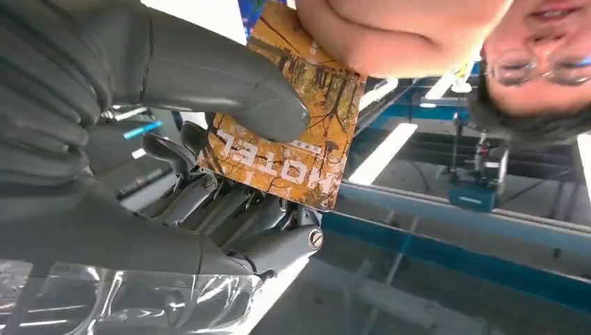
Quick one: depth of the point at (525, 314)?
1.65 meters.

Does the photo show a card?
Yes.

